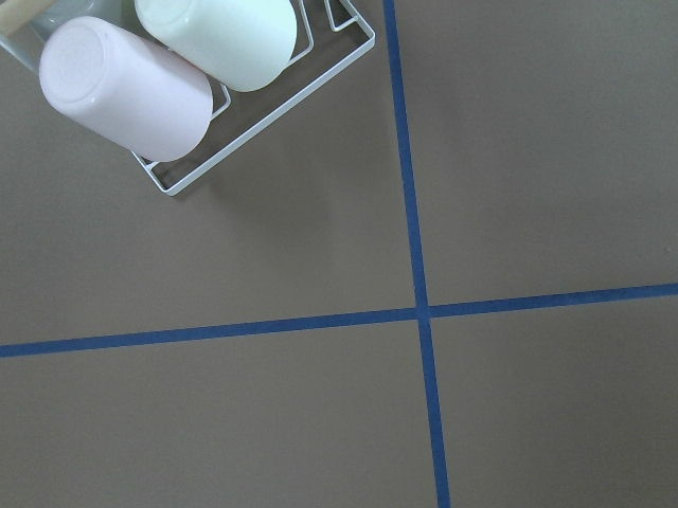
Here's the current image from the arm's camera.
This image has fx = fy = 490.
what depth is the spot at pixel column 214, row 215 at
Its depth is about 41.5 cm.
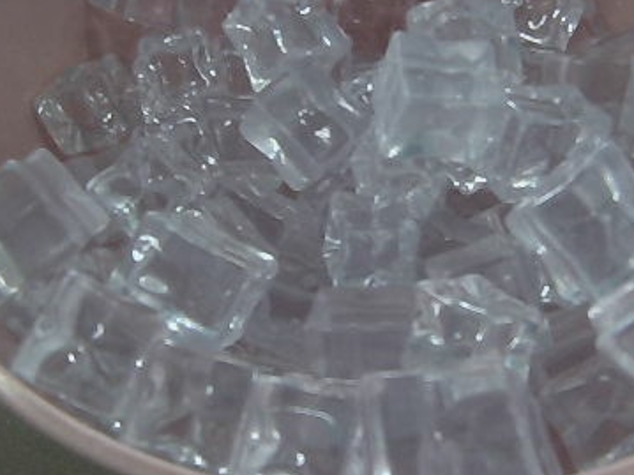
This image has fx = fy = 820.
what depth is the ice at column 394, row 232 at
Its depth is about 18.8 cm.
